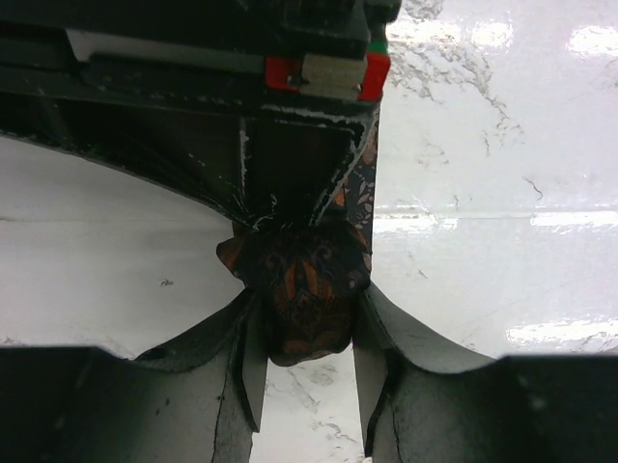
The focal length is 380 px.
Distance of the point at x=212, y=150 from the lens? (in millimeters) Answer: Looks like 86 mm.
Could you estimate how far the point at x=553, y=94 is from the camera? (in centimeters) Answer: I'd estimate 15.2 cm.
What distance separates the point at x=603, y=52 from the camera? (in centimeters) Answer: 14.9 cm or so.
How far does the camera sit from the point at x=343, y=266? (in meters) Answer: Roughly 0.119 m.
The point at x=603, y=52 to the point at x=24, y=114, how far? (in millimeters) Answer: Approximately 193 mm.
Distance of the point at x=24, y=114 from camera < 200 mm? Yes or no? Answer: Yes
